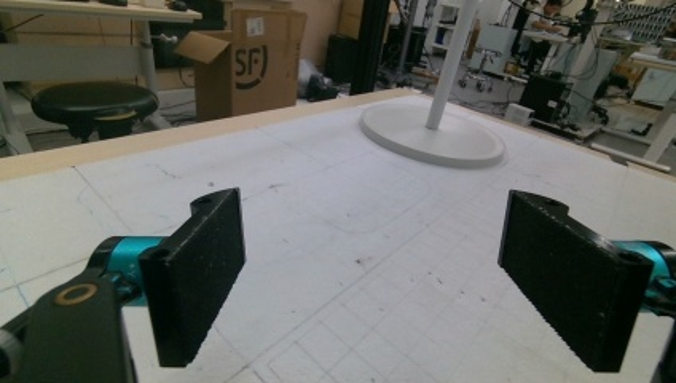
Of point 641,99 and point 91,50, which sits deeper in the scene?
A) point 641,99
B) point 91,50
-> A) point 641,99
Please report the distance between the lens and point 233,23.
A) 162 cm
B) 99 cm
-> A) 162 cm
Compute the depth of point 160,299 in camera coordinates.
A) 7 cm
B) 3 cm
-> A) 7 cm
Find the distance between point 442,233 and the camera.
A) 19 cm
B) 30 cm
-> B) 30 cm
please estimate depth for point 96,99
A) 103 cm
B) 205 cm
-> A) 103 cm
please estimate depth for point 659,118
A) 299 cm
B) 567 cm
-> A) 299 cm
